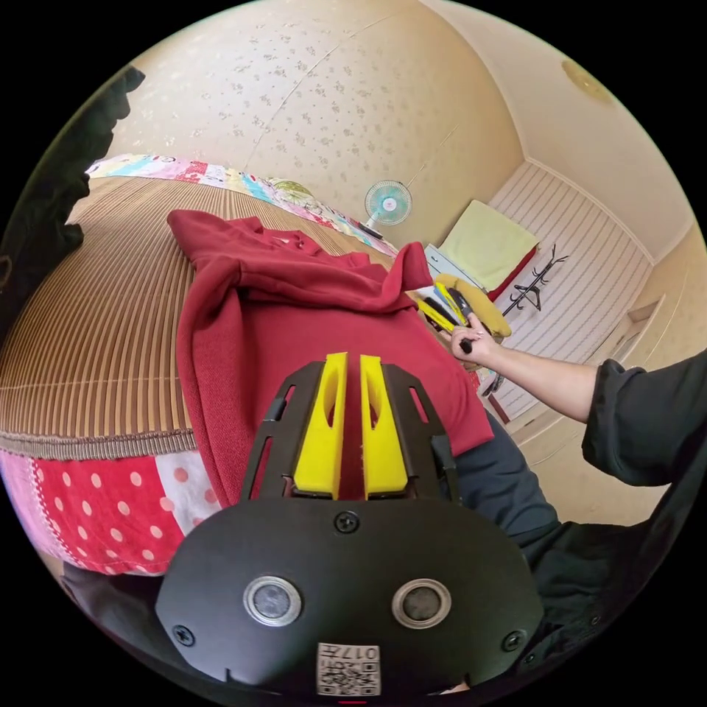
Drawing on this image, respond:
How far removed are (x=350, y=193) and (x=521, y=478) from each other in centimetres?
255.2

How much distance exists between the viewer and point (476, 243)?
98.24 inches

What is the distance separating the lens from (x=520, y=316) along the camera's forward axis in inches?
97.28

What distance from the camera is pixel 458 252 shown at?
269.6 cm

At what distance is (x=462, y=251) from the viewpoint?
104.60 inches

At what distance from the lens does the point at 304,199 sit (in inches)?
50.66

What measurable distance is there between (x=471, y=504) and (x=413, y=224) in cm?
307.1

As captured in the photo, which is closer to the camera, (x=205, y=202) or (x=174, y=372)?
(x=174, y=372)

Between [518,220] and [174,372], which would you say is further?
[518,220]

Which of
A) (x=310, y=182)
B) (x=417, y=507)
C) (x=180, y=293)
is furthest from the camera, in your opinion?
(x=310, y=182)

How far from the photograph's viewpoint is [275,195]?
3.749 ft

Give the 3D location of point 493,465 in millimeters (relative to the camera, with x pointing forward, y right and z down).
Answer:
(415, 346, 265)

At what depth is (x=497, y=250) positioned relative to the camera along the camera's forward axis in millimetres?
2314

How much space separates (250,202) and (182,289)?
76.9cm

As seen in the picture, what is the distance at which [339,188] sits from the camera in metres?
1.690

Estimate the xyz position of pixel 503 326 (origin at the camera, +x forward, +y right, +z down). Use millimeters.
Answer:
(852, 712, -162)

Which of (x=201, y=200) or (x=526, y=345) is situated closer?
(x=201, y=200)

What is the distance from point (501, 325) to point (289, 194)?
64.97 inches

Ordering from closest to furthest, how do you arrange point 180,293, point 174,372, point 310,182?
point 174,372 < point 180,293 < point 310,182

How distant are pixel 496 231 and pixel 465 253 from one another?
60.5 cm

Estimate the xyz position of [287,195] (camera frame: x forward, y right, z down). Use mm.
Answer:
(1201, -511, -1217)

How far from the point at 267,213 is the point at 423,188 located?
2.402 meters

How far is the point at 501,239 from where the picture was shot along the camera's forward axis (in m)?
2.237
